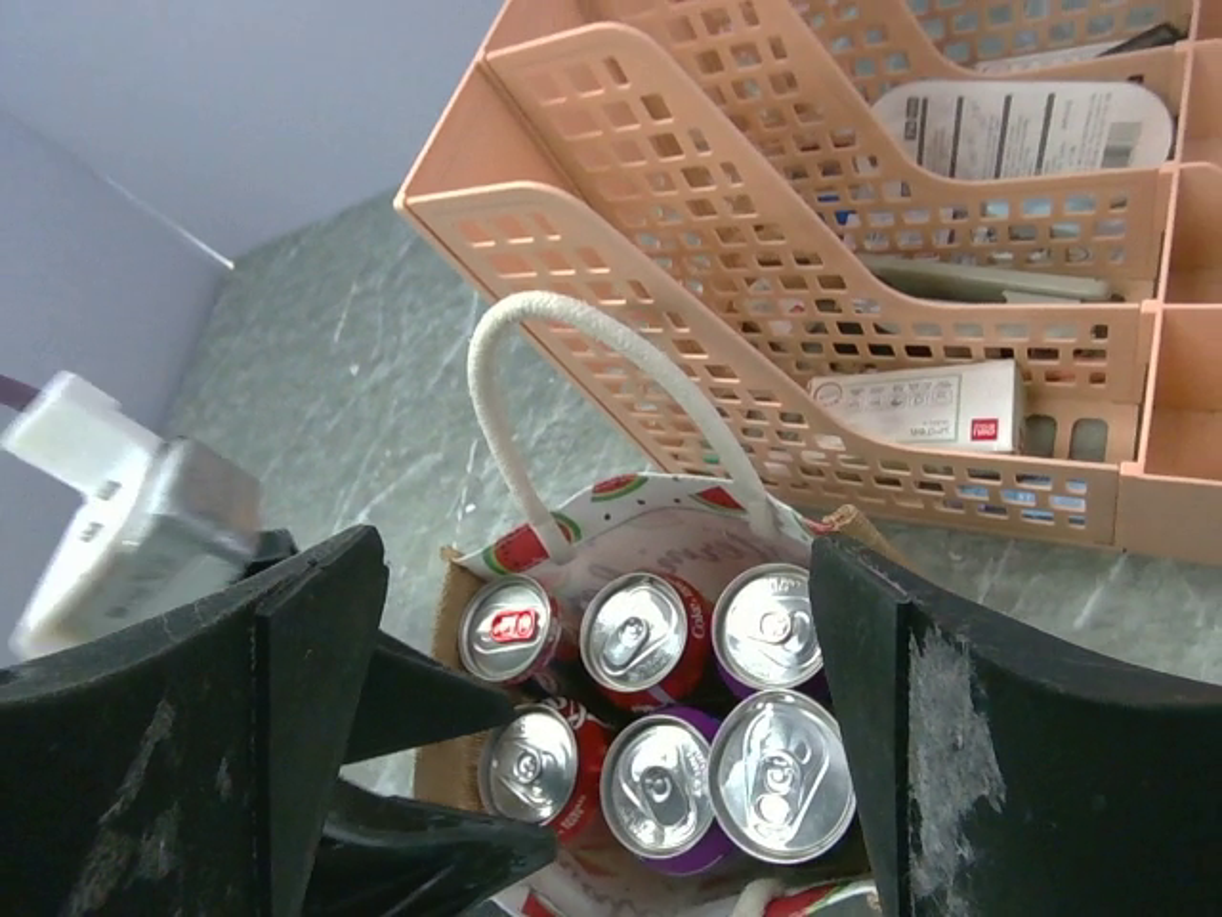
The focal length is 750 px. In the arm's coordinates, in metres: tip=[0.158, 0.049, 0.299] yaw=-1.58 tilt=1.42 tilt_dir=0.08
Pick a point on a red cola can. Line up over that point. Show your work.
Red cola can: at (646, 644)
Spot straight below the gripper: (896, 742)
Offset right in the picture ~ -0.081 m
Offset up in the picture ~ 0.031 m
Picture right, in the arm's axes = (cos(yaw), sin(yaw)) = (cos(-1.58), sin(-1.58)) = (-0.009, -1.000)
Picture up, in the arm's axes = (-sin(yaw), cos(yaw)) = (1.000, -0.009)
Move = offset right * picture right + offset up * picture up = -0.081 * (-0.009, -1.000) + 0.031 * (1.000, -0.009) = (0.032, 0.081) m
Target = tip + move = (0.158, 0.049) + (0.032, 0.081) = (0.190, 0.130) m
Distance to move = sqrt(0.032**2 + 0.081**2) = 0.087 m
Lined up to begin with (within 0.02 m)? 0.087 >= 0.02, so no
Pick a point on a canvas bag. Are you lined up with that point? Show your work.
Canvas bag: at (701, 530)
Spot straight below the gripper: (896, 742)
Offset right in the picture ~ -0.061 m
Offset up in the picture ~ 0.090 m
Picture right, in the arm's axes = (cos(yaw), sin(yaw)) = (cos(-1.58), sin(-1.58)) = (-0.009, -1.000)
Picture up, in the arm's axes = (-sin(yaw), cos(yaw)) = (1.000, -0.009)
Move = offset right * picture right + offset up * picture up = -0.061 * (-0.009, -1.000) + 0.090 * (1.000, -0.009) = (0.091, 0.060) m
Target = tip + move = (0.158, 0.049) + (0.091, 0.060) = (0.249, 0.109) m
Distance to move = sqrt(0.091**2 + 0.060**2) = 0.109 m
Lined up (within 0.02 m)? 0.109 >= 0.02, so no
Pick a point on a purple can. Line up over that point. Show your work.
Purple can: at (655, 793)
Spot straight below the gripper: (896, 742)
Offset right in the picture ~ -0.077 m
Offset up in the picture ~ -0.031 m
Picture right, in the arm's axes = (cos(yaw), sin(yaw)) = (cos(-1.58), sin(-1.58)) = (-0.009, -1.000)
Picture up, in the arm's axes = (-sin(yaw), cos(yaw)) = (1.000, -0.009)
Move = offset right * picture right + offset up * picture up = -0.077 * (-0.009, -1.000) + (-0.031) * (1.000, -0.009) = (-0.030, 0.077) m
Target = tip + move = (0.158, 0.049) + (-0.030, 0.077) = (0.128, 0.126) m
Distance to move = sqrt((-0.030)**2 + 0.077**2) = 0.083 m
Lined up to begin with (within 0.02 m)? 0.083 >= 0.02, so no
